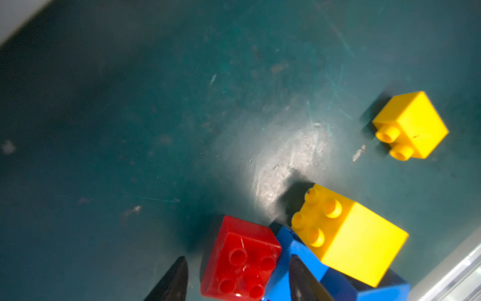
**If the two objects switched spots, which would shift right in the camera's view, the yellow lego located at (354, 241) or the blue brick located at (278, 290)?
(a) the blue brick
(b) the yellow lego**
a

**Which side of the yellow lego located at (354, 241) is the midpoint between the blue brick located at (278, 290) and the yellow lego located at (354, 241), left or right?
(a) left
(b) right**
a

